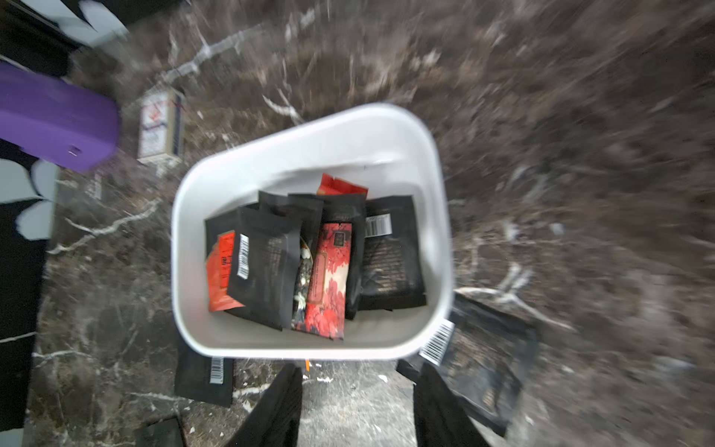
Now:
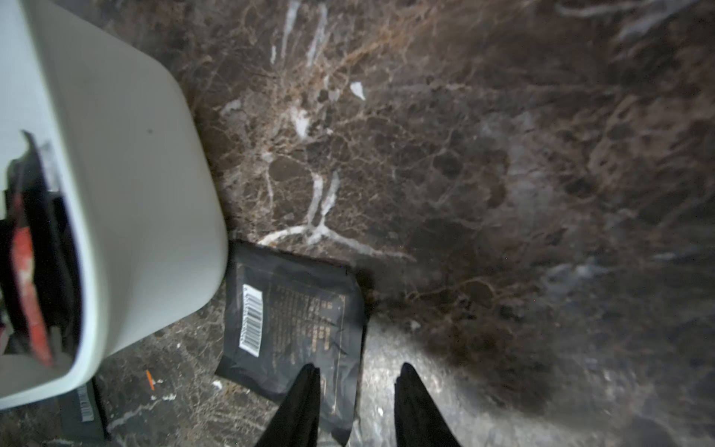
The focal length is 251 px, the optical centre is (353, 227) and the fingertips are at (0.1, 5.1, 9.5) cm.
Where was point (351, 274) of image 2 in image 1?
[532, 329]
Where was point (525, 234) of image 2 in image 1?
[649, 335]
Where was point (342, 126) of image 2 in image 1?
[541, 243]
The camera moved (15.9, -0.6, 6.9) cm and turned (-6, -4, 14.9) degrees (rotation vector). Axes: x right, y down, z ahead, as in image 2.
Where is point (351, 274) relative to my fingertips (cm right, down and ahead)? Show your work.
Same point in image 1: (532, 329)
Lens distortion: small
With the camera's turn undone = (532, 329) rotated by (6, 4, -14.9) degrees = (572, 252)
Parallax in x = 572 − 351 = 221 px
Pixels from centre = 572 − 353 = 219 px
Depth = (focal length × move right − pixels from centre × move ahead) ÷ parallax = (251 × 15.9 − 219 × 6.9) ÷ 221 = (3990.9 − 1511.1) ÷ 221 = 2479.8 ÷ 221 = 11.2 cm
Right of the camera ≈ -0.1 cm
Down from the camera ≈ 1.9 cm
Offset = (right, down, depth) − fingertips = (-0.1, 1.9, 11.2) − (0.1, 5.1, 9.5) = (-0.2, -3.2, 1.7) cm
Between the fingers? no
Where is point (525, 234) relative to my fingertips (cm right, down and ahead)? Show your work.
Same point in image 1: (649, 335)
Lens distortion: small
With the camera's turn undone = (649, 335) rotated by (6, 4, -14.9) degrees = (703, 228)
Parallax in x = 703 − 525 = 178 px
Pixels from centre = 703 − 353 = 350 px
Depth = (focal length × move right − pixels from centre × move ahead) ÷ parallax = (251 × 15.9 − 350 × 6.9) ÷ 178 = (3990.9 − 2415) ÷ 178 = 1575.9 ÷ 178 = 8.9 cm
Right of the camera = (x − centre x) × depth ÷ focal length = (525 − 353) × 8.9 ÷ 251 = 6.1 cm
Down from the camera = (y − centre y) × depth ÷ focal length = (234 − 227) × 8.9 ÷ 251 = 0.2 cm
Offset = (right, down, depth) − fingertips = (6.1, 0.2, 8.9) − (0.1, 5.1, 9.5) = (6.0, -4.9, -0.6) cm
Between the fingers? no
